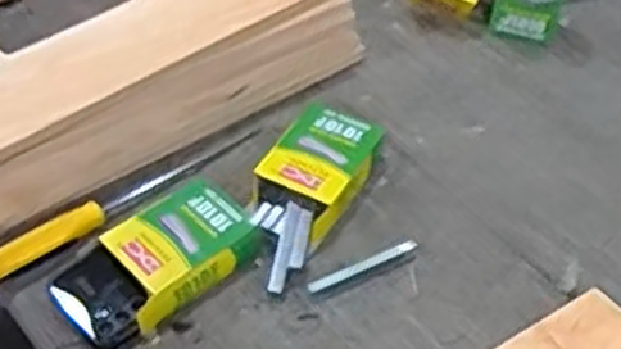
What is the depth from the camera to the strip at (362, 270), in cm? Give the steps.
Opposite edges: (307, 292), (418, 244)
True size across the view ≈ 9.8 cm
Size in pixels = √((418 − 307)² + (292 − 244)²) = 121 px
Focal length ≈ 990 px
Distance from the camera = focal length × true size ÷ size in pixels = 990 × 9.8 ÷ 121 = 80.2 cm
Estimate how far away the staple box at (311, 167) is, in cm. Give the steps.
Opposite edges: (385, 132), (308, 238)
True size across the view ≈ 11.4 cm
Size in pixels = √((385 − 308)² + (238 − 132)²) = 131 px
Distance from the camera = focal length × true size ÷ size in pixels = 990 × 11.4 ÷ 131 = 86.2 cm
